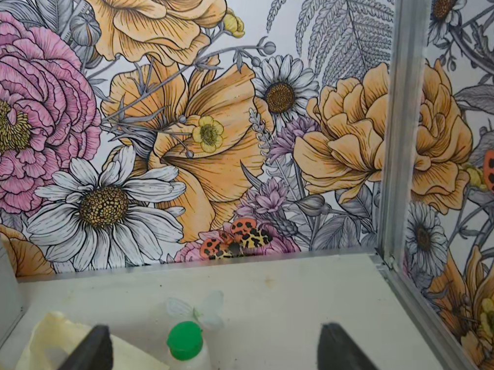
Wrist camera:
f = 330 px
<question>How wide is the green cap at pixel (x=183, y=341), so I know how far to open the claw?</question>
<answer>40 mm</answer>
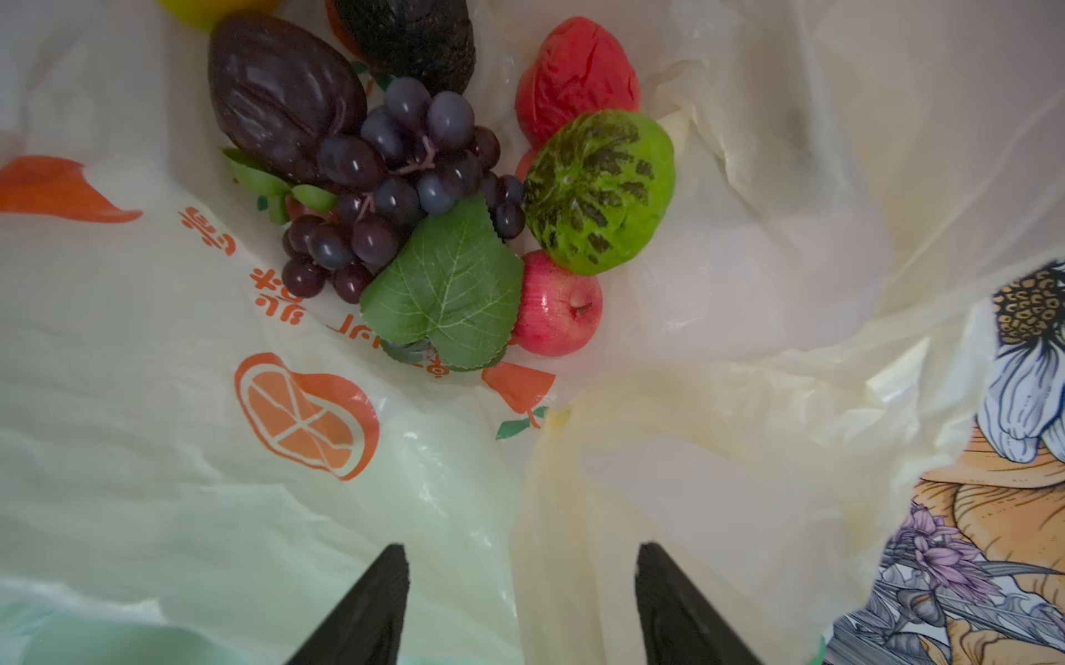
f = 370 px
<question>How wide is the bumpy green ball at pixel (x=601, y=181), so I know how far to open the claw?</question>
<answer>66 mm</answer>
